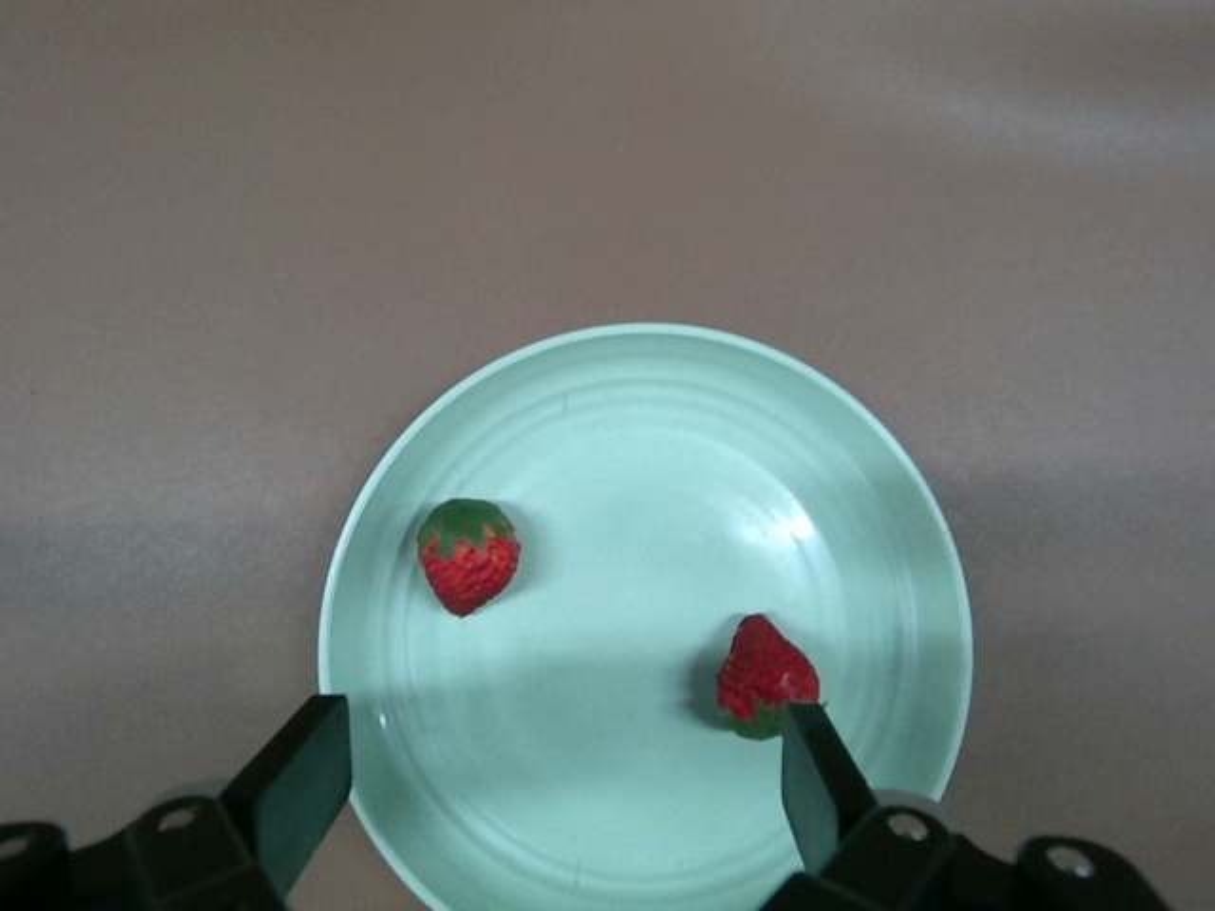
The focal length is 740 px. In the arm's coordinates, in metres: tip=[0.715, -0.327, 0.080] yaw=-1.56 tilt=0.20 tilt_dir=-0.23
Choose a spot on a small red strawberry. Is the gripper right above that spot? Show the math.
Small red strawberry: at (466, 539)
Where the gripper would land: (571, 679)
Error right in the picture ≈ -0.031 m
Error up in the picture ≈ 0.045 m
Picture right, in the arm's axes = (cos(yaw), sin(yaw)) = (cos(-1.56), sin(-1.56)) = (0.011, -1.000)
Picture up, in the arm's axes = (-sin(yaw), cos(yaw)) = (1.000, 0.011)
Move = error right × picture right + error up × picture up = -0.031 × (0.011, -1.000) + 0.045 × (1.000, 0.011) = (0.045, 0.031) m
Goal = tip + move = (0.715, -0.327) + (0.045, 0.031) = (0.760, -0.296) m
Distance to move = √(0.045² + 0.031²) = 0.055 m
Lined up (within 0.02 m)? 0.055 ≥ 0.02, so no
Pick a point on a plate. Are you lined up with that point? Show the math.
Plate: at (690, 483)
Where the gripper would land: (571, 679)
Error right in the picture ≈ 0.040 m
Error up in the picture ≈ 0.064 m
Picture right, in the arm's axes = (cos(yaw), sin(yaw)) = (cos(-1.56), sin(-1.56)) = (0.011, -1.000)
Picture up, in the arm's axes = (-sin(yaw), cos(yaw)) = (1.000, 0.011)
Move = error right × picture right + error up × picture up = 0.040 × (0.011, -1.000) + 0.064 × (1.000, 0.011) = (0.064, -0.039) m
Goal = tip + move = (0.715, -0.327) + (0.064, -0.039) = (0.779, -0.366) m
Distance to move = √(0.064² + (-0.039)²) = 0.075 m
Lined up (within 0.02 m)? 0.075 ≥ 0.02, so no
